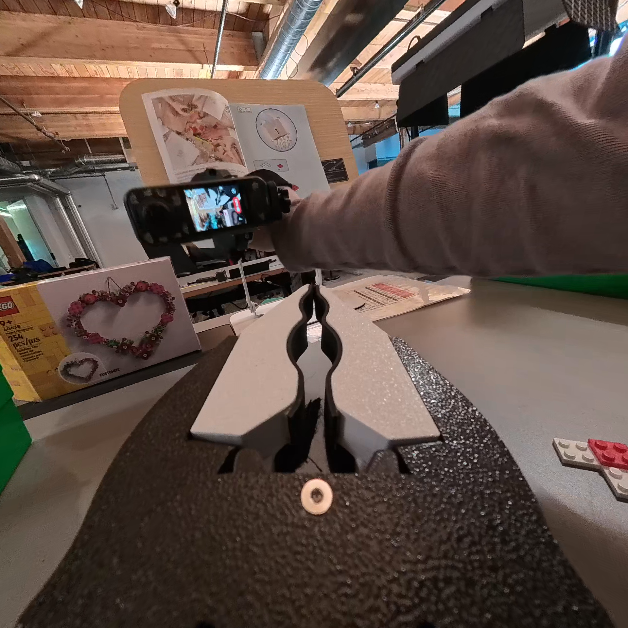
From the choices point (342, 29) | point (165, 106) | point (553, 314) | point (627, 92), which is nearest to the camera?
point (627, 92)

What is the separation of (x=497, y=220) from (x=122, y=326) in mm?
413

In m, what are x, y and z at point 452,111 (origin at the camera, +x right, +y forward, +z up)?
(2.317, 4.397, 3.387)

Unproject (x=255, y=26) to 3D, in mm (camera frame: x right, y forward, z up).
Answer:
(-786, 3568, 3887)

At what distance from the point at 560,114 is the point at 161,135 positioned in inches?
17.00

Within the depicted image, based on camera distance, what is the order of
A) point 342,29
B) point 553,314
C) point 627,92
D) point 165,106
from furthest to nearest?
1. point 342,29
2. point 165,106
3. point 553,314
4. point 627,92

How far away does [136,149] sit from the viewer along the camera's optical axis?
1.173ft

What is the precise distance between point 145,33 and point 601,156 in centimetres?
501.6

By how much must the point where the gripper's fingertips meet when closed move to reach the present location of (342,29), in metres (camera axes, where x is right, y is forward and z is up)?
(0.307, 2.676, 3.034)

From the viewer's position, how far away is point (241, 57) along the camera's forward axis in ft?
12.115

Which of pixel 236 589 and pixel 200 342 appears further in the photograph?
pixel 200 342

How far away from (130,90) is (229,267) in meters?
1.626

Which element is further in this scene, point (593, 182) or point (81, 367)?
point (81, 367)

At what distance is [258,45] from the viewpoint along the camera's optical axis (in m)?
3.705

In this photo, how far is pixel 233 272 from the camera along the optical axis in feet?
5.316

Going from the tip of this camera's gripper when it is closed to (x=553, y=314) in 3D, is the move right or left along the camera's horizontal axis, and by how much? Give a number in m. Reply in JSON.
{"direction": "right", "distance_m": 0.290}

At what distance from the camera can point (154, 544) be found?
0.044 metres

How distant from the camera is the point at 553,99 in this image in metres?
0.126

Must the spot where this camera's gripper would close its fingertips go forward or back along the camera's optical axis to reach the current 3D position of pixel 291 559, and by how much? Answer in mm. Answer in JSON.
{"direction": "back", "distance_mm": 110}

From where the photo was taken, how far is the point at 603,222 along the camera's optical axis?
0.118 m

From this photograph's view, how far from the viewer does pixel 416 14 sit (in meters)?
3.457

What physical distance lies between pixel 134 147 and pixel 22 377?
0.324 metres

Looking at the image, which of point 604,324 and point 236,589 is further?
point 604,324

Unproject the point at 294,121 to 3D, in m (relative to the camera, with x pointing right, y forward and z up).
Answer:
(-0.032, 0.434, 0.317)

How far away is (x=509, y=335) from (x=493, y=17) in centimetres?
47.2

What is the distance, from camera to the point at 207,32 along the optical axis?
3.429 meters

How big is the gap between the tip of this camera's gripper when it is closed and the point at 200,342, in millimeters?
338
